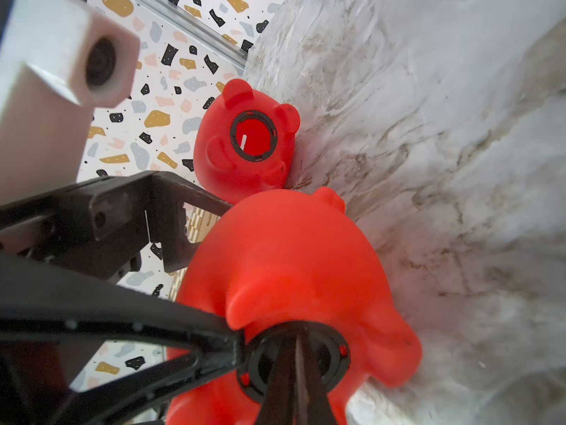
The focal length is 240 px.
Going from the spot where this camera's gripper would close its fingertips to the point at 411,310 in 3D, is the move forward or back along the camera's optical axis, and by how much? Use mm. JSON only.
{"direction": "forward", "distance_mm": 25}

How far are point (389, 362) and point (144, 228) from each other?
0.518 feet

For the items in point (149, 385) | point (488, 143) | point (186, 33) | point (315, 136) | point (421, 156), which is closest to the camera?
point (149, 385)

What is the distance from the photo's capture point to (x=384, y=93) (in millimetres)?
175

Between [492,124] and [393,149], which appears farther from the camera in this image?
[393,149]

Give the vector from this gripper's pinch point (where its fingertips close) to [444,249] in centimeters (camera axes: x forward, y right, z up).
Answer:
(1.8, 7.4, 3.3)

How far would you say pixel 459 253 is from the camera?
0.108 meters

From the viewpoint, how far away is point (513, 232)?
93 millimetres

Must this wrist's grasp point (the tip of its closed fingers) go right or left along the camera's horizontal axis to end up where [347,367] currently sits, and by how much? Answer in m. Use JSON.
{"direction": "right", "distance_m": 0.020}

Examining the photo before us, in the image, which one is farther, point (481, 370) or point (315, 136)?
point (315, 136)

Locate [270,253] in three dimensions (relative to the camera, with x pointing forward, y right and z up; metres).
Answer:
(0.087, -0.004, -0.014)

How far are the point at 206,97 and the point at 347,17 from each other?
0.528m

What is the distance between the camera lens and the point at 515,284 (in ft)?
0.292

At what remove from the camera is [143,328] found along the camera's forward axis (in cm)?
7.2

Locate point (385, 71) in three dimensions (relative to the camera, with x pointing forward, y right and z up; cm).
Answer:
(18.0, 7.9, 10.2)

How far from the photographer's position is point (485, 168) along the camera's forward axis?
0.107 m

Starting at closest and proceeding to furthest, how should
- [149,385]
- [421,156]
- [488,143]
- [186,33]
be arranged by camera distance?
1. [149,385]
2. [488,143]
3. [421,156]
4. [186,33]

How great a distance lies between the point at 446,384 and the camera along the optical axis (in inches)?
3.94

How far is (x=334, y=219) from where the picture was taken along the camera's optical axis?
9.9 cm

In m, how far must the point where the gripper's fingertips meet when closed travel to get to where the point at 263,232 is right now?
0.045

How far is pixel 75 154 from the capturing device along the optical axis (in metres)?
0.118

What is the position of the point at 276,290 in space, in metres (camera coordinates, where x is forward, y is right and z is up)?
(0.079, -0.002, -0.024)

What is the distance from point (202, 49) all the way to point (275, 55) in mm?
342

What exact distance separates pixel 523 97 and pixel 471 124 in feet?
0.067

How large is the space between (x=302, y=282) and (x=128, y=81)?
4.48 inches

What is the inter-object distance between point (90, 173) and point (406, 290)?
69.7 cm

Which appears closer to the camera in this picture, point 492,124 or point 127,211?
point 492,124
